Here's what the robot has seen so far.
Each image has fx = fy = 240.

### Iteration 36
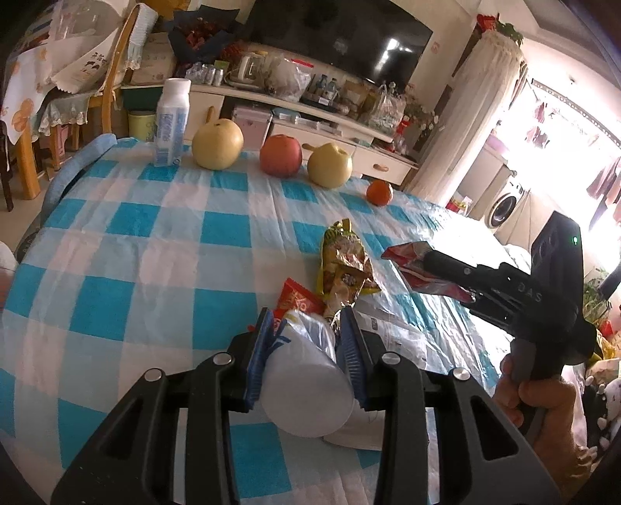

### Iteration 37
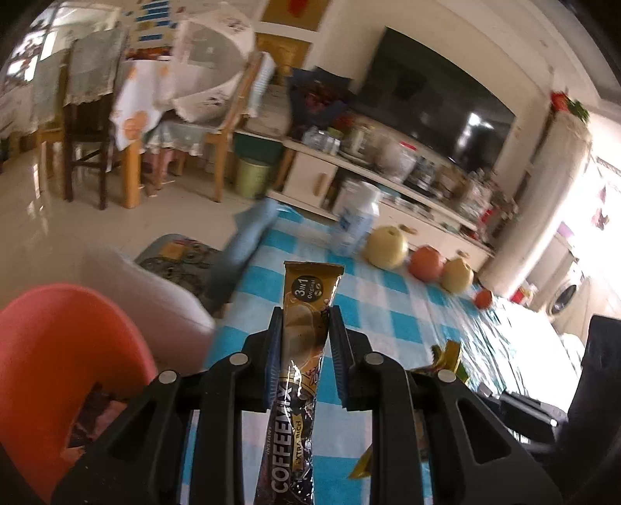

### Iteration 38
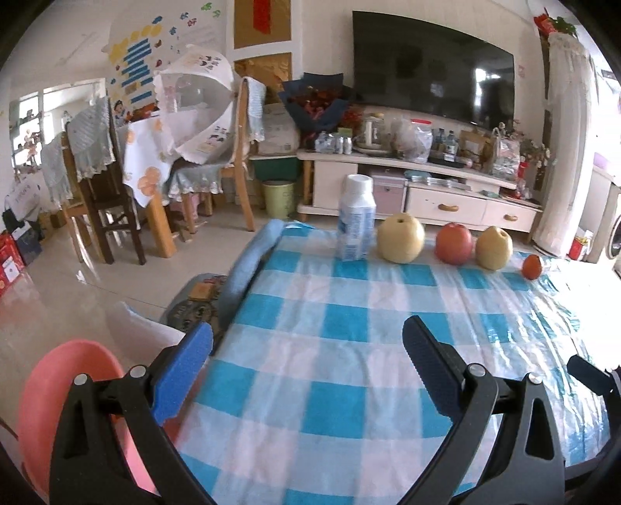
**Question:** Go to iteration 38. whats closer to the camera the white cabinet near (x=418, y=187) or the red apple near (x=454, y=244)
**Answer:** red apple

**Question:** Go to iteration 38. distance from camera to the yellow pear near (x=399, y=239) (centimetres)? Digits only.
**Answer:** 35.1

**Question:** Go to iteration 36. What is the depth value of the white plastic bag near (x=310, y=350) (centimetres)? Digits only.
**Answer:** 8.6

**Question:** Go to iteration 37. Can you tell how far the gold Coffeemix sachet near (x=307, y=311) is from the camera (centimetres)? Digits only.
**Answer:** 11.5

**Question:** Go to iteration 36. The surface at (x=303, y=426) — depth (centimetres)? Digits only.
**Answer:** 7.2

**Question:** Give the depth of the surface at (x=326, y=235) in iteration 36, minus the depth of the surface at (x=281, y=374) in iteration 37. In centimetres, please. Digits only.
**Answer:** 16.2

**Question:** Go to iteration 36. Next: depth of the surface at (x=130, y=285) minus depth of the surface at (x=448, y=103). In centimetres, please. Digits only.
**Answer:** -122.7

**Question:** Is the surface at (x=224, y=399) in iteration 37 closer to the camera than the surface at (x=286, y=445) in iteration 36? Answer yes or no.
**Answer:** yes

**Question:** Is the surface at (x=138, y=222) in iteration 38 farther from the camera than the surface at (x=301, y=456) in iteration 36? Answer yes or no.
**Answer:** yes

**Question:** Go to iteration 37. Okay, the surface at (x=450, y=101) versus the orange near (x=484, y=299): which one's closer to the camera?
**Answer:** orange near (x=484, y=299)

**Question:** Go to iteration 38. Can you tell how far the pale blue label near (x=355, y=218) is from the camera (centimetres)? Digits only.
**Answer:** 34.3

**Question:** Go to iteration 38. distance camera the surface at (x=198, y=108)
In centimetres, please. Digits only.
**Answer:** 108.1

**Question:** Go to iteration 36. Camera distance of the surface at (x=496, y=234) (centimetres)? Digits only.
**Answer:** 219.8

